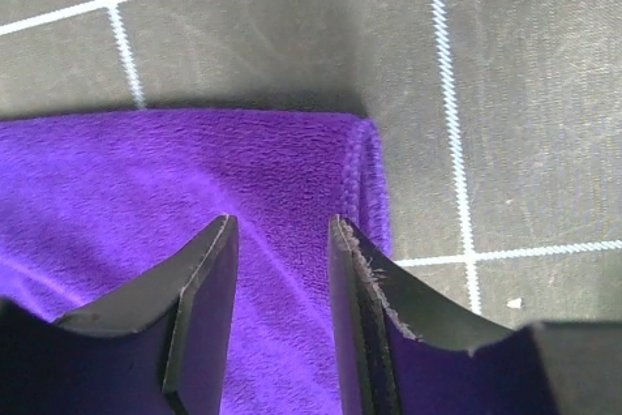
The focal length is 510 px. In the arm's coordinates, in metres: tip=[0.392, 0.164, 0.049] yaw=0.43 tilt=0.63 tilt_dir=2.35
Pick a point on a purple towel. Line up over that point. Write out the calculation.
Purple towel: at (43, 212)
Going straight down, the gripper lands at: (298, 207)
Offset right in the picture: about -0.102 m
Offset up in the picture: about -0.011 m
Picture right, in the arm's axes = (cos(yaw), sin(yaw)) = (cos(0.43), sin(0.43)) = (0.909, 0.417)
Picture up, in the arm's axes = (-sin(yaw), cos(yaw)) = (-0.417, 0.909)
Move = offset right * picture right + offset up * picture up = -0.102 * (0.909, 0.417) + (-0.011) * (-0.417, 0.909) = (-0.088, -0.053) m
Goal = tip + move = (0.392, 0.164) + (-0.088, -0.053) = (0.304, 0.111) m
Length of the move = sqrt((-0.088)^2 + (-0.053)^2) = 0.103 m
Lined up before the move (within 0.02 m)? 0.103 >= 0.02, so no
